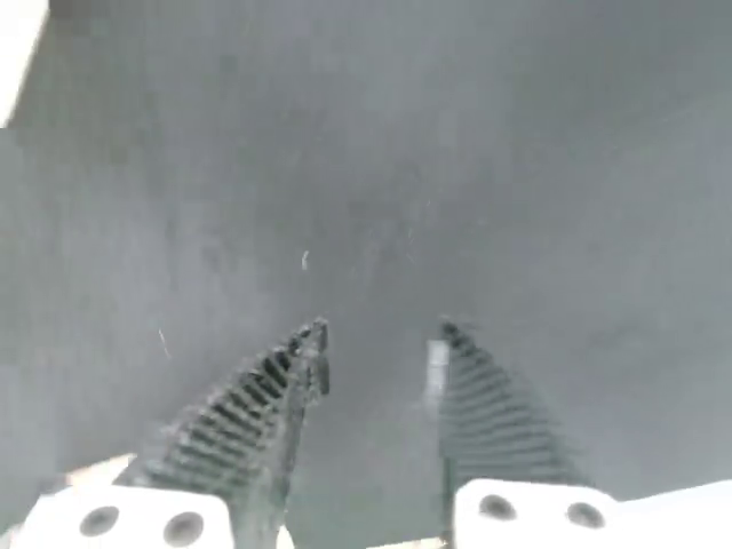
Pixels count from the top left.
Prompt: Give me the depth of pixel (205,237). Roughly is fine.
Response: 0.24 m from the camera.

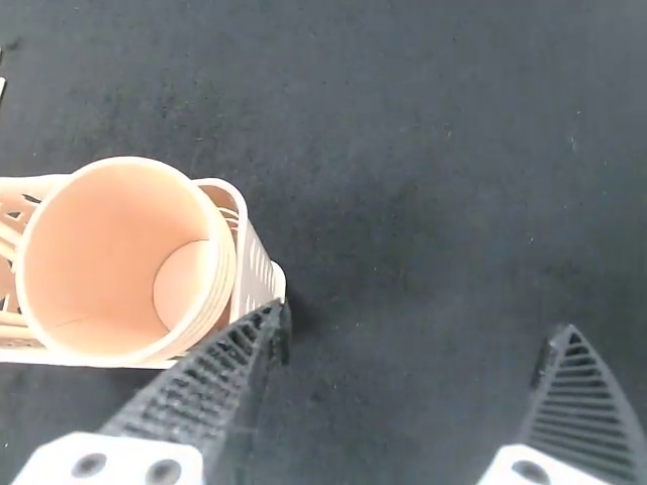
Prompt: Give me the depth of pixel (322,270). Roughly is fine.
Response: 0.33 m from the camera.

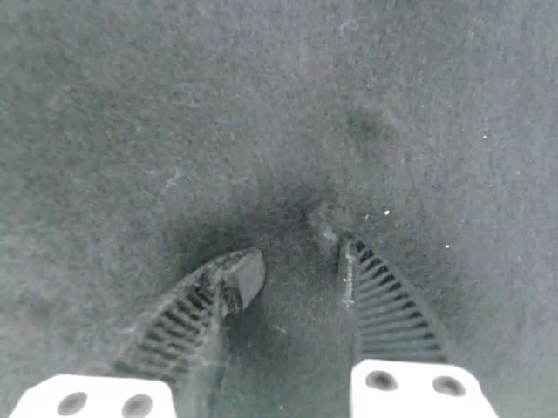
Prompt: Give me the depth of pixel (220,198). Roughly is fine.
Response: 0.11 m from the camera.

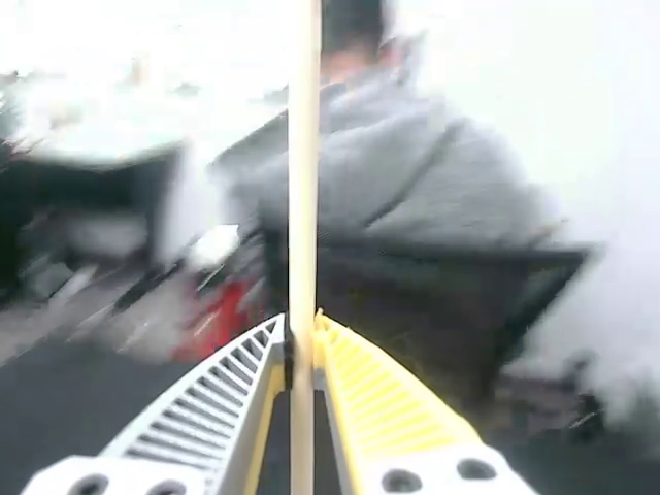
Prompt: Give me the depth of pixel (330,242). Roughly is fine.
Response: 0.62 m from the camera.

